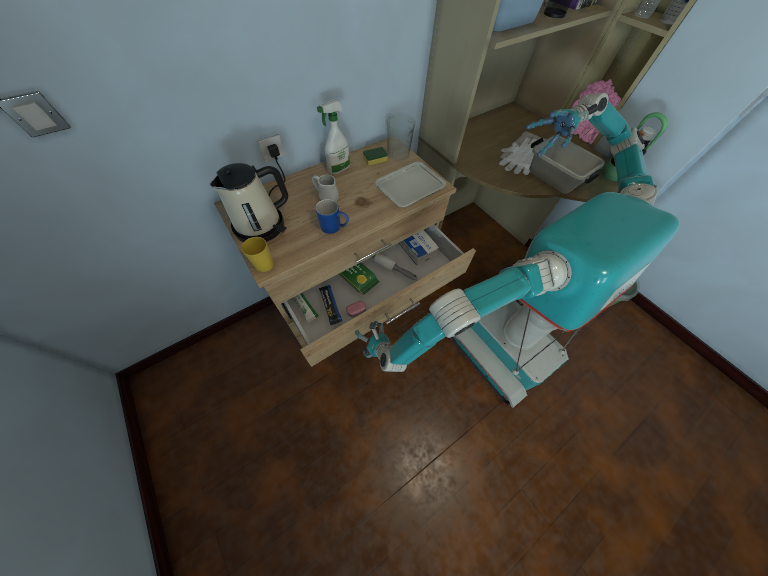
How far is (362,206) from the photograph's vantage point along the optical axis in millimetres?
1116

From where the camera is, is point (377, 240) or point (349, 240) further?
point (377, 240)

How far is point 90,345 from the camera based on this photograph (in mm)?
1257

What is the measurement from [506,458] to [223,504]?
1313 mm

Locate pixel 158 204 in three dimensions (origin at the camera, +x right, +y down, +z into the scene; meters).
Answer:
(-0.790, -0.292, 0.999)

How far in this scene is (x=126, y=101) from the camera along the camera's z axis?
0.768 m

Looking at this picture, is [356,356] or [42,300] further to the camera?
[356,356]

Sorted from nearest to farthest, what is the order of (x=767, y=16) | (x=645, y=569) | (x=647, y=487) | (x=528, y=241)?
(x=767, y=16) → (x=645, y=569) → (x=647, y=487) → (x=528, y=241)

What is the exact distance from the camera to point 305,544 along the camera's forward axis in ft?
3.931

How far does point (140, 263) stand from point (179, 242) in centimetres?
16.0

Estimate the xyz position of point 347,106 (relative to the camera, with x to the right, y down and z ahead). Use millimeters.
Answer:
(-145, -722, 1135)

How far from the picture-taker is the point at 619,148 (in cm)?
112.9

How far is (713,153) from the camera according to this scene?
50.05 inches

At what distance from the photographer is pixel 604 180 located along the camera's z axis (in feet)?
4.331

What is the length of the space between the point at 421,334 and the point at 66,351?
153.2 cm

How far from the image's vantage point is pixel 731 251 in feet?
4.501

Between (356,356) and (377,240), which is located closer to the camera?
(377,240)

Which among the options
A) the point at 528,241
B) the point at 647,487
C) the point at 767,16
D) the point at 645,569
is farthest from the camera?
the point at 528,241

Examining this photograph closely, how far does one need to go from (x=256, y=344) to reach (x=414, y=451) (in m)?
1.030

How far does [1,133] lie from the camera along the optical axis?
2.251 feet

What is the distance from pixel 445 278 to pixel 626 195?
679 millimetres

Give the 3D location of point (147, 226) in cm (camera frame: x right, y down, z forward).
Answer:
(-85.5, -22.2, 103.2)

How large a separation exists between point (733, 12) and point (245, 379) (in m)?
2.429
